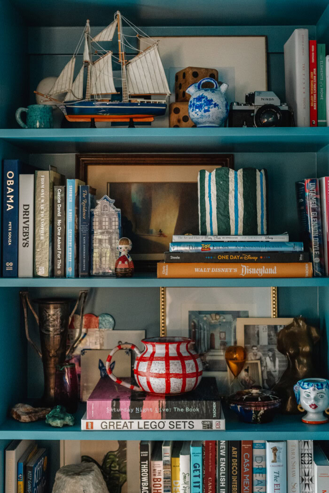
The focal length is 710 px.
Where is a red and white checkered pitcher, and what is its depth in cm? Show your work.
Location: (163, 365)
Opposite edges: (106, 365), (201, 365)
Span in pixels = 201 - 106 = 95 px
Actual span ≈ 22.9 cm
Distance from the camera = focal length * actual span / span in pixels = 710 * 22.9 / 95 = 171.1 cm
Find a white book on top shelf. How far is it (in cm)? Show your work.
Location: (298, 76)
Opposite edges: (296, 29), (300, 126)
Span in pixels = sqrt((300 - 296)^2 + (126 - 29)^2) = 97 px
Actual span ≈ 23.5 cm
Distance from the camera = focal length * actual span / span in pixels = 710 * 23.5 / 97 = 172.0 cm
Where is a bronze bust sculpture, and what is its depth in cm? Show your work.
Location: (296, 358)
Opposite edges: (286, 412), (303, 318)
Span in pixels = sqrt((303 - 286)^2 + (412 - 318)^2) = 96 px
Actual span ≈ 24.3 cm
Distance from the camera = focal length * actual span / span in pixels = 710 * 24.3 / 96 = 179.7 cm
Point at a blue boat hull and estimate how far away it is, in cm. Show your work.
Location: (112, 110)
Opposite edges: (62, 110), (165, 110)
Span in pixels = 165 - 62 = 103 px
Actual span ≈ 25.4 cm
Distance from the camera = focal length * actual span / span in pixels = 710 * 25.4 / 103 = 175.1 cm
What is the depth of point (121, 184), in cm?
189.0
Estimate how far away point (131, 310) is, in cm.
190.4
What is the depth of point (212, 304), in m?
1.885
